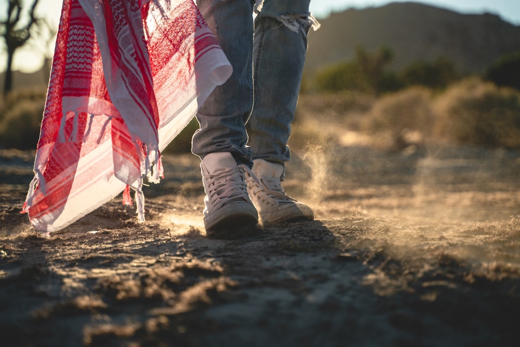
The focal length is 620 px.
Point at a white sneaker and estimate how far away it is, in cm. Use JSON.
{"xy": [226, 197], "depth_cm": 122.0}
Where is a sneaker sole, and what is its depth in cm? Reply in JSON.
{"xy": [232, 221], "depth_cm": 119.8}
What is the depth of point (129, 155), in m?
1.239
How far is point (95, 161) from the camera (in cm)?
131.9
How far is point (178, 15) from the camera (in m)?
1.280
